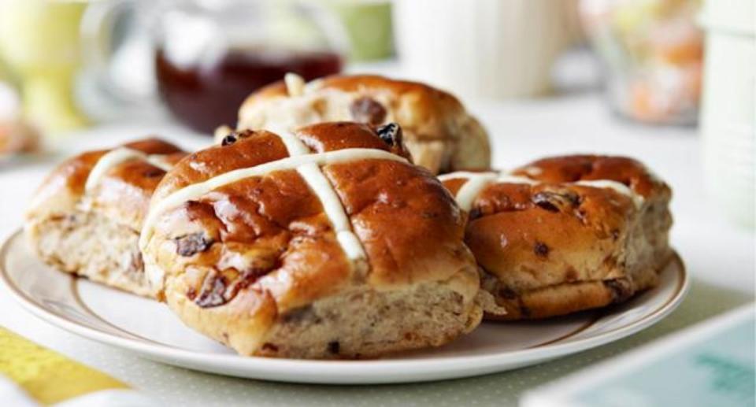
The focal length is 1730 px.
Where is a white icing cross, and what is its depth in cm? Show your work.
Location: (295, 163)
Edges: (151, 205), (406, 160)
Size in pixels = √((406 - 151)² + (205 - 160)²) = 259 px
True size ≈ 6.6 cm
Distance = focal length × true size / size in pixels = 1730 × 6.6 / 259 = 44.1 cm
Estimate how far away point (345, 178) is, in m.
0.442
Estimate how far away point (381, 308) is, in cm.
42.6
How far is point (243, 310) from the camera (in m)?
0.414
